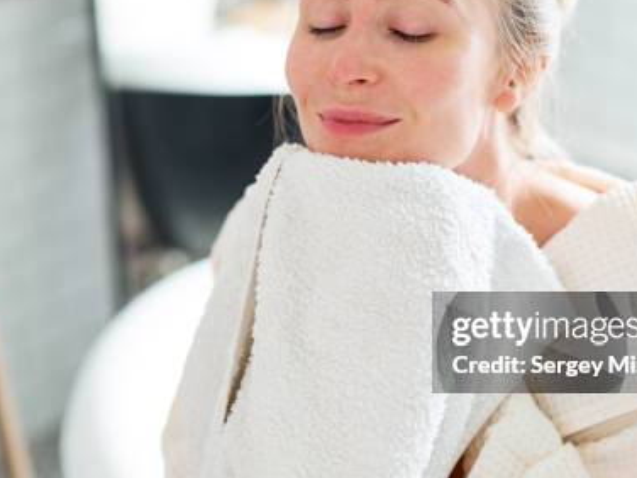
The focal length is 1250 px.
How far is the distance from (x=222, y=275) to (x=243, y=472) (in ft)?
0.67

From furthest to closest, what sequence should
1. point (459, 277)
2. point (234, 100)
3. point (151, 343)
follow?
point (234, 100) → point (151, 343) → point (459, 277)

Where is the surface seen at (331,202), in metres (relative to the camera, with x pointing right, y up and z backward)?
(0.01, 0.03, -1.11)

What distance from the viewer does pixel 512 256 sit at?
3.80 feet

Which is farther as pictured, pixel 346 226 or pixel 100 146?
pixel 100 146

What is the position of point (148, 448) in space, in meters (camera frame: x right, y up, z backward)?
(-0.23, -0.29, -1.71)

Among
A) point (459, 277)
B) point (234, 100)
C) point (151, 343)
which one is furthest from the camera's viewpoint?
point (234, 100)

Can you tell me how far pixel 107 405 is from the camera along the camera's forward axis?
1.76 meters

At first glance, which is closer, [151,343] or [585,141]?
[151,343]

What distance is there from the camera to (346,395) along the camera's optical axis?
108cm

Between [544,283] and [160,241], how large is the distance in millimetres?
1558

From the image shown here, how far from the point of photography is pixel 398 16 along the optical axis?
1101 mm

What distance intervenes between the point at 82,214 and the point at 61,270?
129 millimetres

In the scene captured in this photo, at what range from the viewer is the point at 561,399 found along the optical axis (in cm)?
121

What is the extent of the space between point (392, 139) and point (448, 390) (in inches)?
9.2

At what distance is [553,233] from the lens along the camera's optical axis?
4.28 ft

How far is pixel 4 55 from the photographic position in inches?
94.9

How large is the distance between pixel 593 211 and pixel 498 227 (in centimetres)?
15

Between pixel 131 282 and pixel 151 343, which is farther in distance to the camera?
pixel 131 282

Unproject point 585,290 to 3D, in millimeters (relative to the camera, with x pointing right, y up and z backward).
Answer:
(262, -51, -1220)

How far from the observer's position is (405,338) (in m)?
1.07

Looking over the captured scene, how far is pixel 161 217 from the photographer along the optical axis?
2589 millimetres

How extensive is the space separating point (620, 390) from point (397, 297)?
0.88 feet
